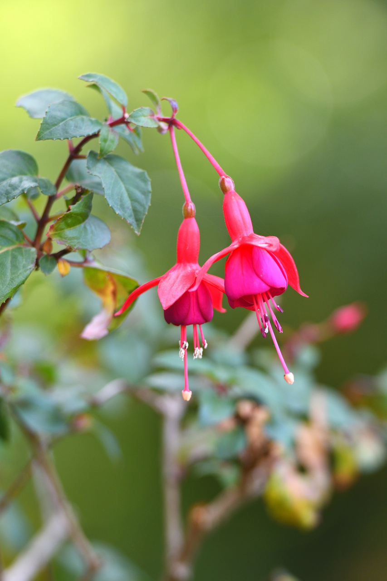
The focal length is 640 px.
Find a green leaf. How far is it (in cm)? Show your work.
Pixel: (122, 187)
Endpoints: (92, 150), (143, 219)
Apparent size = √((143 - 92)² + (219 - 150)²) = 86 px
True size ≈ 2.5 cm
Depth = focal length × true size / apparent size = 640 × 2.5 / 86 = 18.6 cm
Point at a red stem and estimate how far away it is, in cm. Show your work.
Pixel: (179, 165)
Endpoints: (169, 125), (188, 203)
Apparent size = √((188 - 169)² + (203 - 125)²) = 80 px
True size ≈ 2.3 cm
Depth = focal length × true size / apparent size = 640 × 2.3 / 80 = 18.4 cm
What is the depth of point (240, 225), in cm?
18.9
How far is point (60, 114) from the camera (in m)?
0.179
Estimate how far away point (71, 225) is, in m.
0.183
